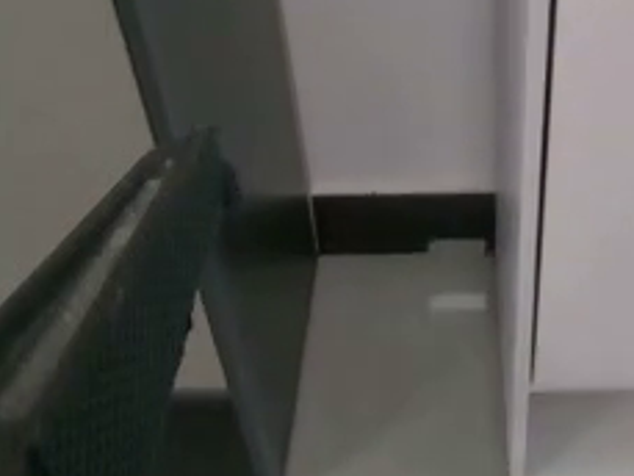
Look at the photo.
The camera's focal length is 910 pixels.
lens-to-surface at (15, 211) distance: 549 millimetres
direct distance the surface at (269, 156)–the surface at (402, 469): 276 millimetres
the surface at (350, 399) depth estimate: 811 millimetres
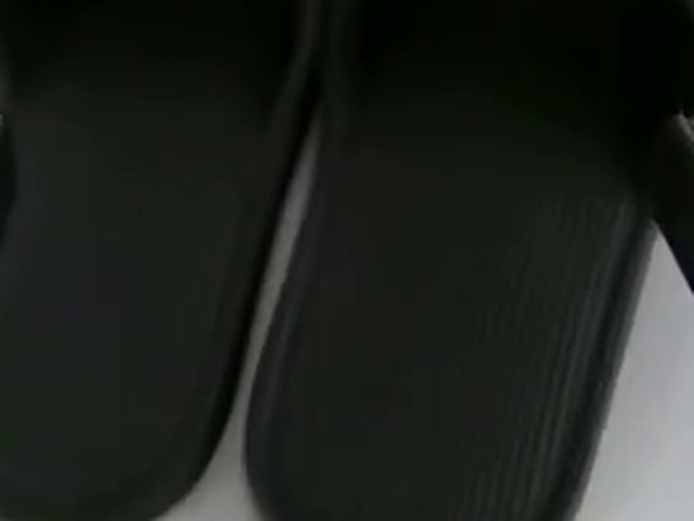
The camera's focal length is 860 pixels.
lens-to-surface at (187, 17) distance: 295 millimetres
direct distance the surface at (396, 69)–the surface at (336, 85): 20 millimetres
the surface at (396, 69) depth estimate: 277 millimetres
